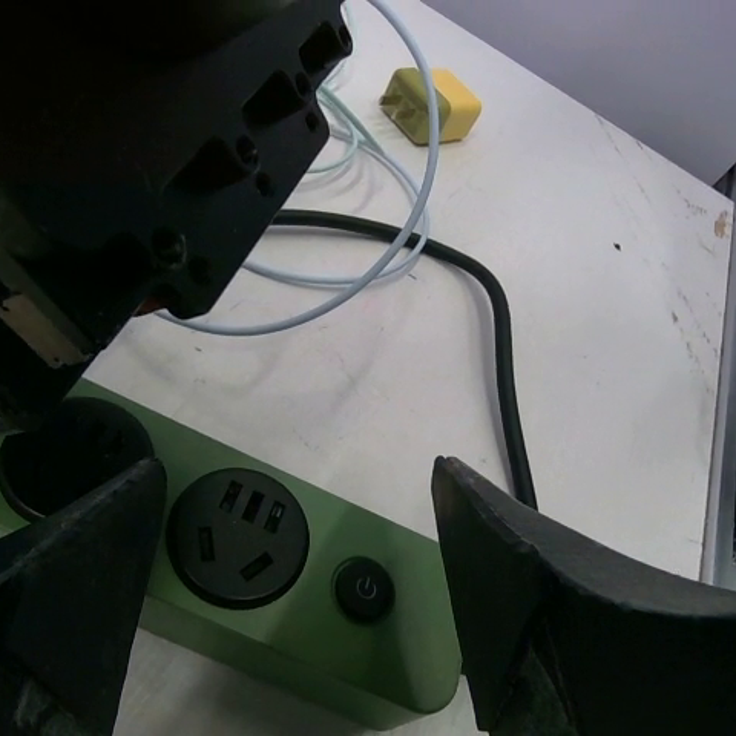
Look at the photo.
Would sliding the empty socket leftward in the image start closing the horizontal gap to the power button seen at (364, 589)?

no

Split the photo with one vertical cut so the empty socket and the yellow-looking adapter land in different parts: is the empty socket in the right or left part?

left

If both were equally far from the lens, would the power button seen at (364, 589) block more of the view behind it than the empty socket?

no

With y pointing up, when moving the mouse from the yellow-looking adapter to the empty socket, is the vertical offset positive or negative?

negative

Would the empty socket take up less room on the table than the power button seen at (364, 589)?

no

If a horizontal line sweeps down the photo from its top edge, which would it touch first, the yellow-looking adapter or the power button seen at (364, 589)?

the yellow-looking adapter

